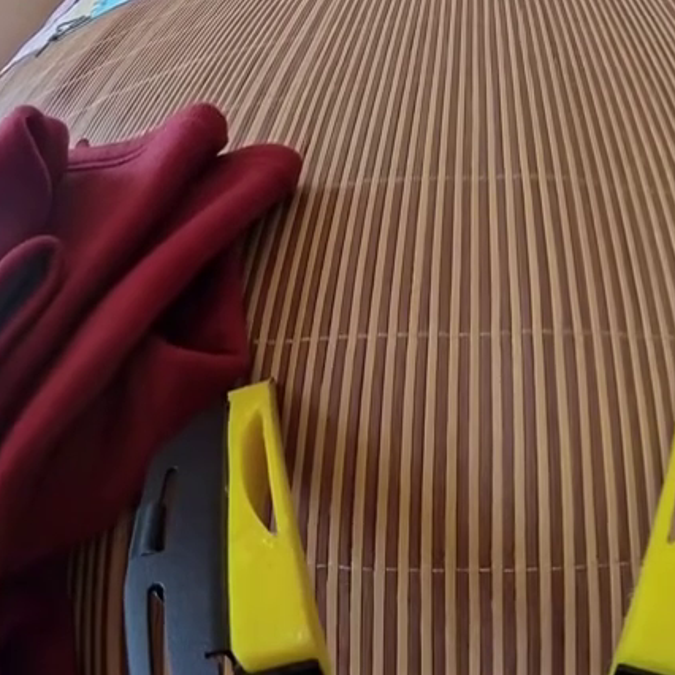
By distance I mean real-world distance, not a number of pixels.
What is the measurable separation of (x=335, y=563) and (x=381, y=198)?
172 millimetres

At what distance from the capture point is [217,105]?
1.059 feet

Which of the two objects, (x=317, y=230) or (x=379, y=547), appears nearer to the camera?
(x=379, y=547)

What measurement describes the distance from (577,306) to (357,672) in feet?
0.56

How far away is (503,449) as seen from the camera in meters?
0.16

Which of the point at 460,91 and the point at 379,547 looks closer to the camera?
the point at 379,547

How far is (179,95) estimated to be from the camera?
0.35 meters

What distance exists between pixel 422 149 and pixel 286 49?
0.19 meters

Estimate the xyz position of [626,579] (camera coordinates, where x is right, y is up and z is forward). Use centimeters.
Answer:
(9.6, -8.5, 11.8)

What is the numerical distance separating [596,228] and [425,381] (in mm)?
111

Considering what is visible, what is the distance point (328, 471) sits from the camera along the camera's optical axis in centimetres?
17.3

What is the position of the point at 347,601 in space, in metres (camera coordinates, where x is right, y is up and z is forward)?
(-0.001, -0.096, 0.149)

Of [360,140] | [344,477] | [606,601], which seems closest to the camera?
[606,601]

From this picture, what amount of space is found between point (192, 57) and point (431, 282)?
35.6cm

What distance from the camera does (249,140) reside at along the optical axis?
0.941ft

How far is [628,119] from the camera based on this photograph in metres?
0.21

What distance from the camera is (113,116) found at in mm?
381

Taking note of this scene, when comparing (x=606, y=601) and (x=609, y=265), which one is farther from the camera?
(x=609, y=265)

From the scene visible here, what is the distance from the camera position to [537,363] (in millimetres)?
166

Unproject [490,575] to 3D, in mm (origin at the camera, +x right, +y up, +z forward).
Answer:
(50, -85, 138)

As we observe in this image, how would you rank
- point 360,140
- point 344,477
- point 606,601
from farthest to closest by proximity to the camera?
point 360,140
point 344,477
point 606,601

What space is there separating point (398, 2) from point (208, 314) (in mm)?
331

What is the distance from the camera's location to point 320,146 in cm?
26.3
